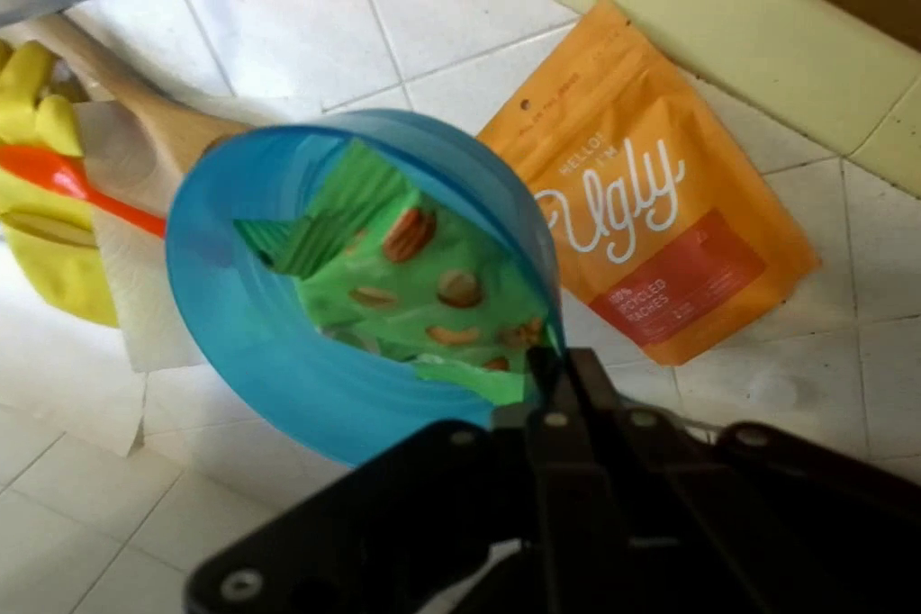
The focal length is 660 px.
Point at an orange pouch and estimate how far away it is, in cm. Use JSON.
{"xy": [687, 255], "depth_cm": 36.0}
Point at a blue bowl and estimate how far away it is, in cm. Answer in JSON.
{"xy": [347, 399], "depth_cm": 24.1}
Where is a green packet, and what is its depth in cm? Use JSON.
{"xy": [415, 291], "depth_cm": 17.2}
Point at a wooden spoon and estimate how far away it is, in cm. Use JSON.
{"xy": [186, 131], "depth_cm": 41.3}
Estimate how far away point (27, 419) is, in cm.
61.2
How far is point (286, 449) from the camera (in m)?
0.586
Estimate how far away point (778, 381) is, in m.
0.436
